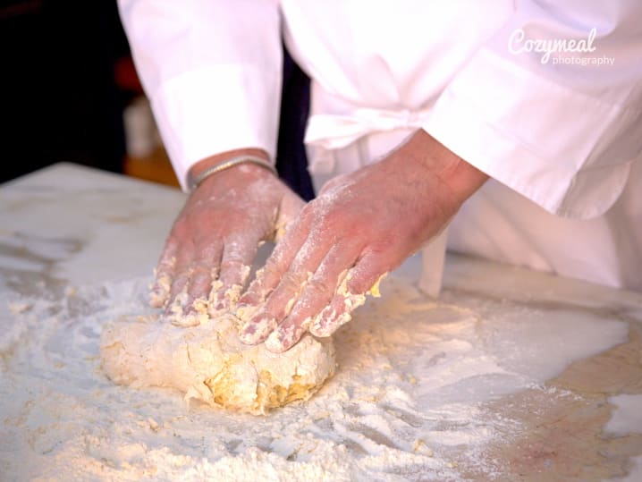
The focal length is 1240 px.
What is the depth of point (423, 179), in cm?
95.8
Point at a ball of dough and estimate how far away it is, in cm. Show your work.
Position in the image: (213, 363)
Edges: (100, 347), (327, 377)
Span in the image = sqrt((327 - 100)^2 + (377 - 347)^2) = 229 px
True span ≈ 17.1 cm
Depth = focal length * true span / span in the image = 1240 * 17.1 / 229 = 92.6 cm
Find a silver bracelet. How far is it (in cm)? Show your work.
Position in the image: (227, 165)
Edges: (188, 180), (267, 161)
Span in the image = sqrt((267 - 188)^2 + (180 - 161)^2) = 81 px
True span ≈ 7.2 cm
Depth = focal length * true span / span in the image = 1240 * 7.2 / 81 = 110.2 cm
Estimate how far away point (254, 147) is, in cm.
110.8
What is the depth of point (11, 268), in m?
1.141
